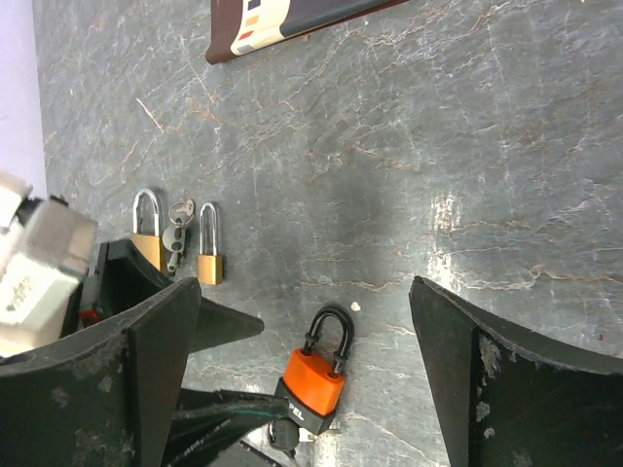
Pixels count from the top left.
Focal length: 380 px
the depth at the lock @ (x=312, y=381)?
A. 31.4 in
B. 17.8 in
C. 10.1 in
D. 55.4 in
C
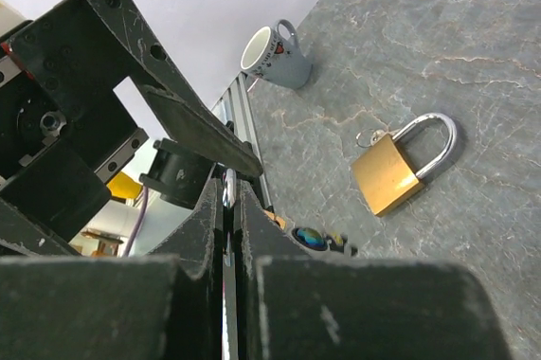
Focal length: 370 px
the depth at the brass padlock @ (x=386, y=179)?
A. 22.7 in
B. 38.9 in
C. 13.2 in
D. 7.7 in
C
